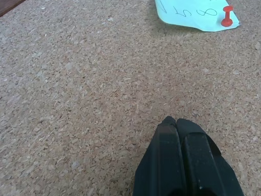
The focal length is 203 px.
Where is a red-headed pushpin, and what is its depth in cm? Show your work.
Position in the image: (227, 16)
Edge pixels: (226, 26), (227, 6)
Size in pixels = √((227 - 226)² + (26 - 6)²) = 20 px
Actual size ≈ 1.4 cm
Depth = focal length · actual size / size in pixels = 203 · 1.4 / 20 = 14.2 cm
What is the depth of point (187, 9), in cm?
16.3
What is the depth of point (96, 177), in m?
0.092
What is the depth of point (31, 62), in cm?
12.9
